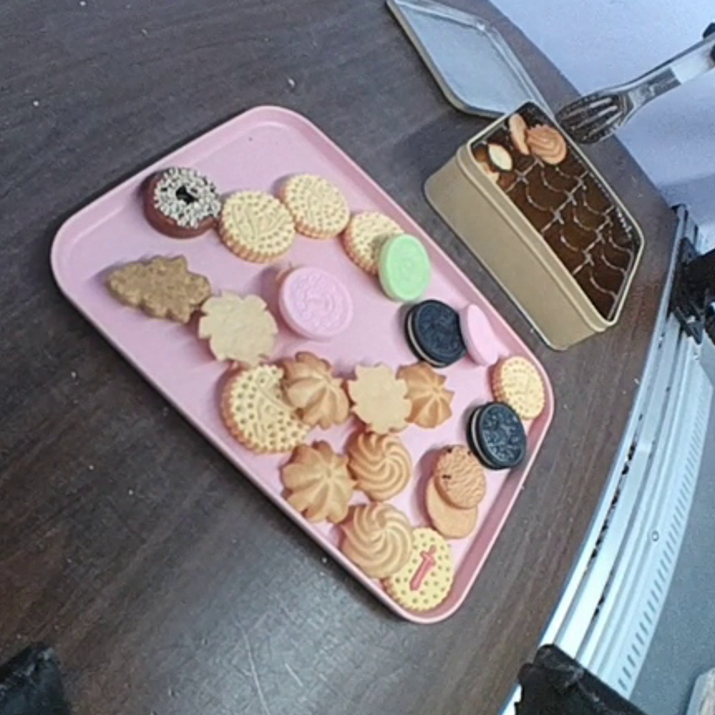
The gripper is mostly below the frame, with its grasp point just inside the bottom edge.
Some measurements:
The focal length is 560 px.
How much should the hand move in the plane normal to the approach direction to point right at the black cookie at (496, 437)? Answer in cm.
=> 13.3cm right, 8.2cm down
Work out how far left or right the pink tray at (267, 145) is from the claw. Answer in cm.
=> 1.9cm left
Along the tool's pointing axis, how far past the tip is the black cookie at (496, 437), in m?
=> 0.246m
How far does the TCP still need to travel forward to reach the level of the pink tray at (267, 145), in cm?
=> 33.5cm
